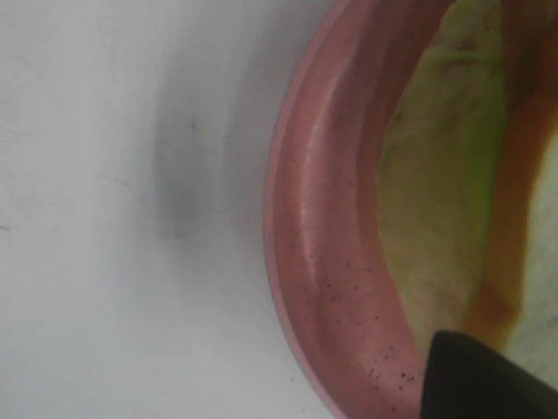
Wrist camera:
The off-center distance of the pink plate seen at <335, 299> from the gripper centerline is 4.5 cm to the right.
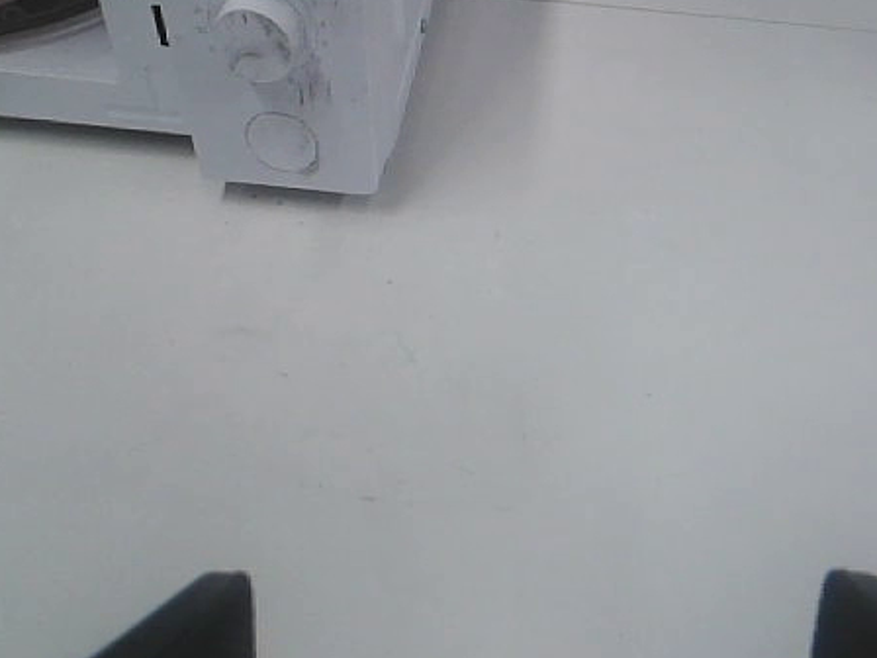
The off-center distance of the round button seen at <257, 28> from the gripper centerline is 11.5 cm to the left.
